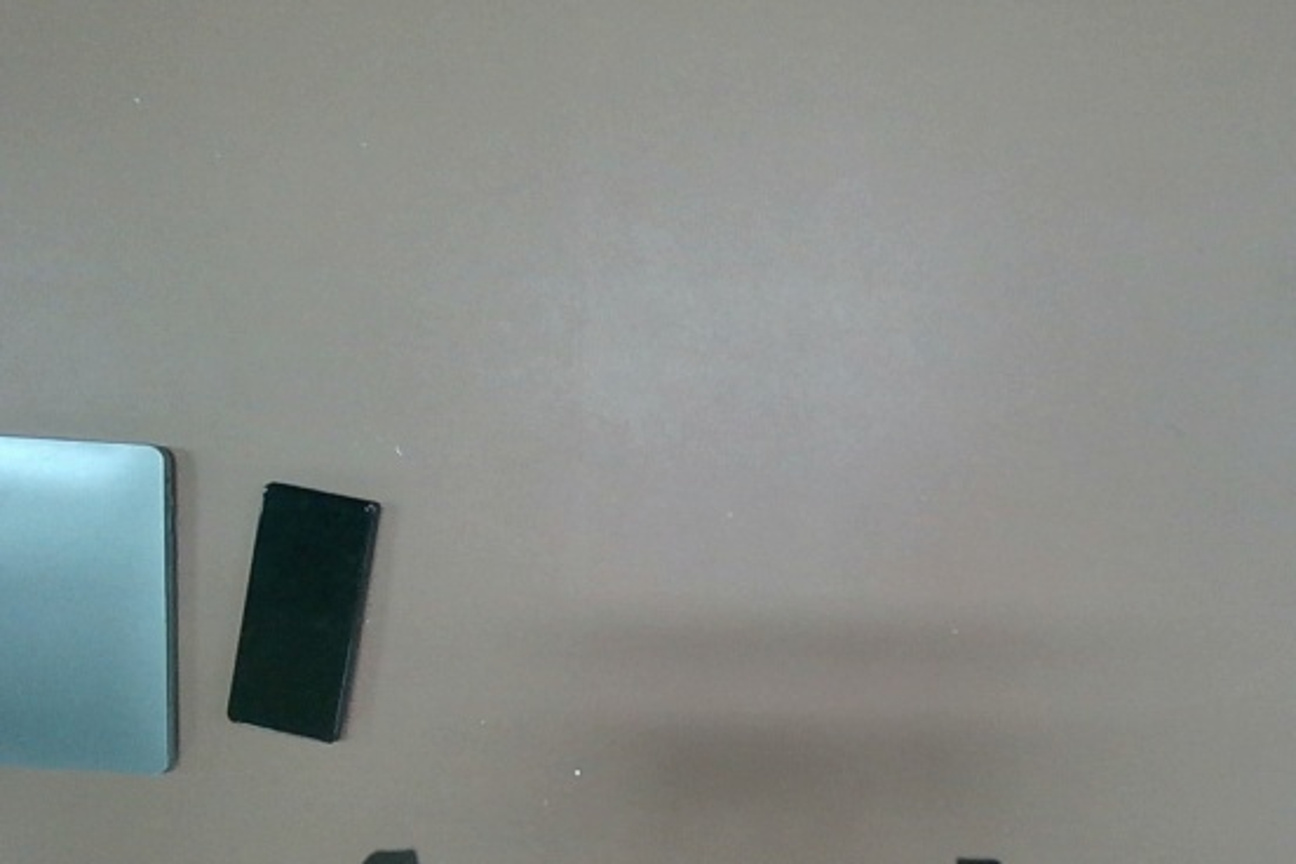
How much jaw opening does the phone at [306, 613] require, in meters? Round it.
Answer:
0.08m
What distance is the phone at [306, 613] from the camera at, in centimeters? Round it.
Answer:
57cm
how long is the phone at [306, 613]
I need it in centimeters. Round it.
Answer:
15cm
